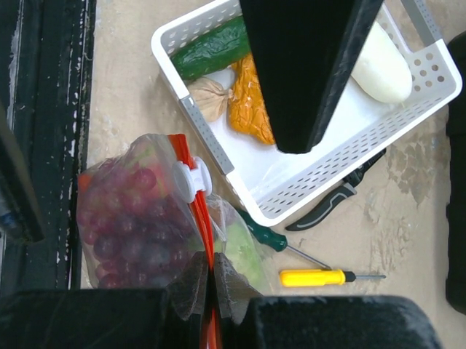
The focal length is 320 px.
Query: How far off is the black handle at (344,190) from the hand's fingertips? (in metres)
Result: 0.301 m from the fingertips.
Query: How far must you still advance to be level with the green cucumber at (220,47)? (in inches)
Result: That'd be 10.0 in.
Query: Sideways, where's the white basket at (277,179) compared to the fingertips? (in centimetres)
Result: Roughly 8.0 cm right.
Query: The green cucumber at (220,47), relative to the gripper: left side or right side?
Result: Pretty sure it's right.
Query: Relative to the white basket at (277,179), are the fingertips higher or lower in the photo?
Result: The fingertips are lower in the photo.
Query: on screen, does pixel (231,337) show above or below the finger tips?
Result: In the image, pixel (231,337) is below the finger tips.
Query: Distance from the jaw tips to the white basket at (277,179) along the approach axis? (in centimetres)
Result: The white basket at (277,179) is 19.8 cm ahead.
